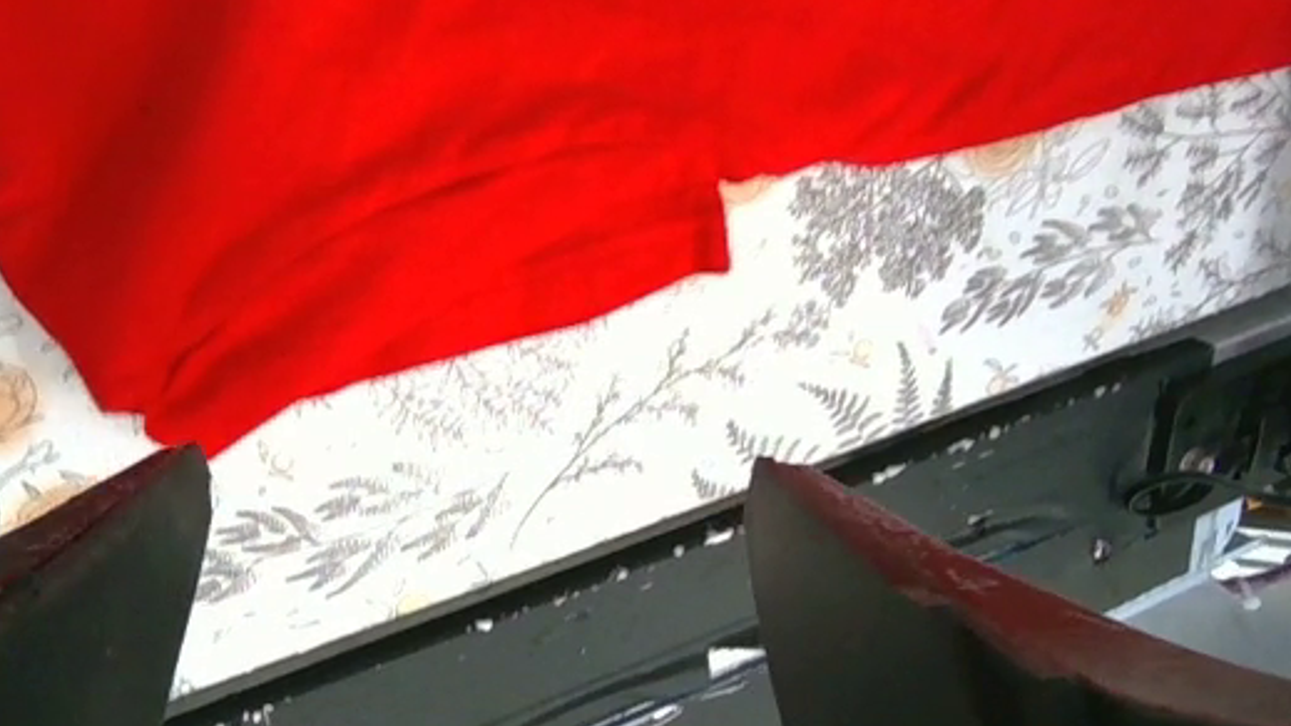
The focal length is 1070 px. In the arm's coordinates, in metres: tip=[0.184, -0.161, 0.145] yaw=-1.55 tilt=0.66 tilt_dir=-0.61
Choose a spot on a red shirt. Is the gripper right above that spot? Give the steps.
Red shirt: at (364, 11)
Going straight down, the gripper lands at: (259, 257)
Offset right in the picture ~ 0.028 m
Offset up in the picture ~ 0.056 m
Picture right, in the arm's axes = (cos(yaw), sin(yaw)) = (cos(-1.55), sin(-1.55)) = (0.021, -1.000)
Picture up, in the arm's axes = (-sin(yaw), cos(yaw)) = (1.000, 0.021)
Move = offset right * picture right + offset up * picture up = 0.028 * (0.021, -1.000) + 0.056 * (1.000, 0.021) = (0.057, -0.027) m
New position = tip + move = (0.184, -0.161) + (0.057, -0.027) = (0.241, -0.188) m
Length of the move = sqrt(0.057**2 + (-0.027)**2) = 0.063 m
Lined up (within 0.02 m)? 0.063 >= 0.02, so no
